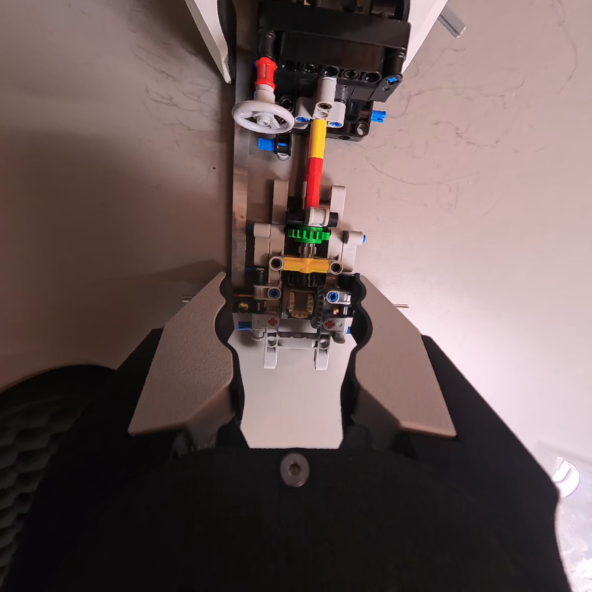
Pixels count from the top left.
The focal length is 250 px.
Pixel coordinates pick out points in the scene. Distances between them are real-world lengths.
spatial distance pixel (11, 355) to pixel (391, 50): 248 mm
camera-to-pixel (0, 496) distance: 148 mm
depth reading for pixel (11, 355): 148 mm
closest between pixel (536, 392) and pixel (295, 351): Pixel (295, 351)
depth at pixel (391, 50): 92 mm
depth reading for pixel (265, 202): 146 mm
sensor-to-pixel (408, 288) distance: 172 mm
